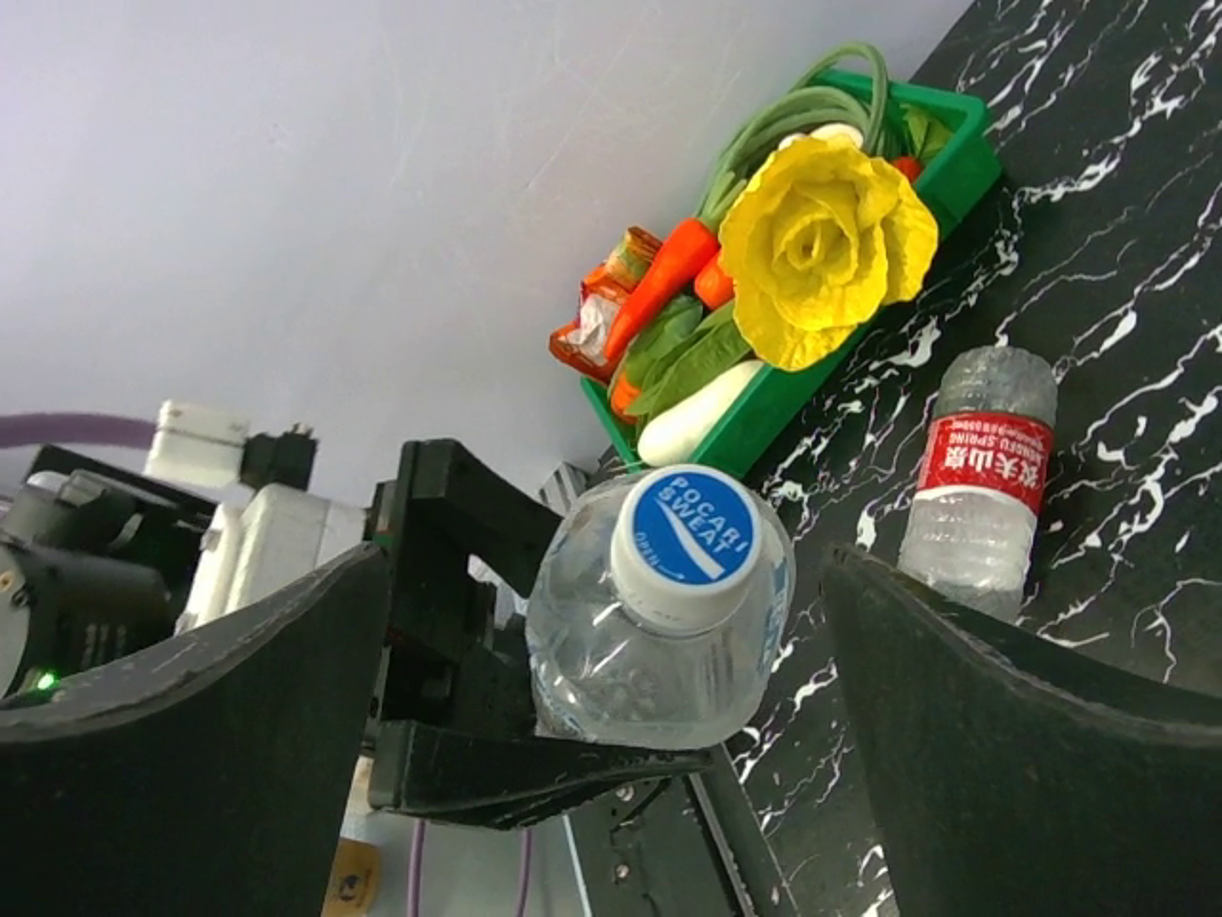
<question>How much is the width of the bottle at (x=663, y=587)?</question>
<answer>Best guess: 2.4 inches.</answer>
